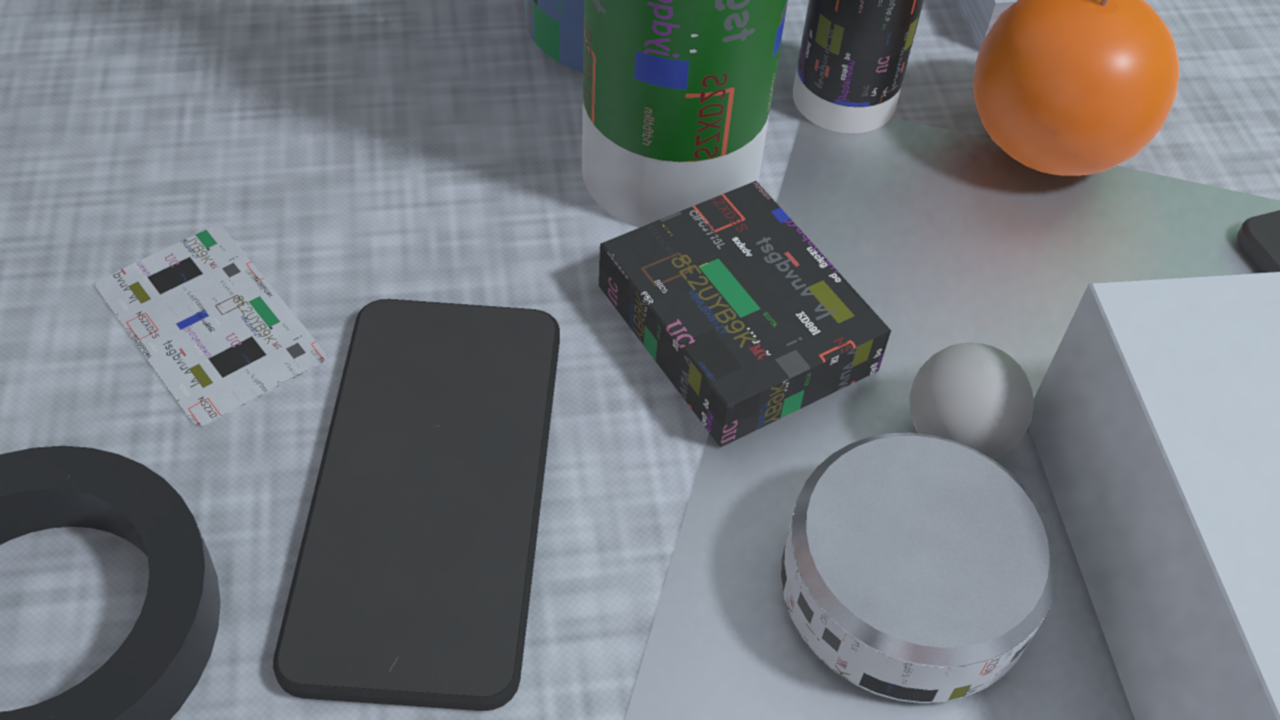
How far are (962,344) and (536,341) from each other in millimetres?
155

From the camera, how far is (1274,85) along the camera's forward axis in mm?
618

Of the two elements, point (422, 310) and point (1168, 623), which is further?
point (422, 310)

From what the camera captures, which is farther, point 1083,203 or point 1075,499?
point 1083,203

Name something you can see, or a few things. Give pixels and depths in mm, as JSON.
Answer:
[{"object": "can", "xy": [917, 567], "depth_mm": 409}, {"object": "box", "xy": [741, 311], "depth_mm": 482}]

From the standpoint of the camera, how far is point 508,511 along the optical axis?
44.6cm

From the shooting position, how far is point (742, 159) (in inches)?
20.59

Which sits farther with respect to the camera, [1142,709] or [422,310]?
[422,310]

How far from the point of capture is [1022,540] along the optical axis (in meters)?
0.417

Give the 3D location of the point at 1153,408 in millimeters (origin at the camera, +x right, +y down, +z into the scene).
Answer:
(156, 15, 399)

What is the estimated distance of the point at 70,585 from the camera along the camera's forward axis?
16.96 inches

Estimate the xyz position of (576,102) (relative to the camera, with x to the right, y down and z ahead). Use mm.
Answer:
(-28, -115, 588)

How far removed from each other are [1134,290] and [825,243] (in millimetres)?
143

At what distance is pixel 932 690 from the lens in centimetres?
40.7

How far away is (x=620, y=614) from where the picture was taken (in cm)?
43.4

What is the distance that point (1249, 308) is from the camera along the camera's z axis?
16.78 inches

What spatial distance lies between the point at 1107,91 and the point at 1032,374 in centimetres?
11.6

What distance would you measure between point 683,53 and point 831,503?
168 millimetres
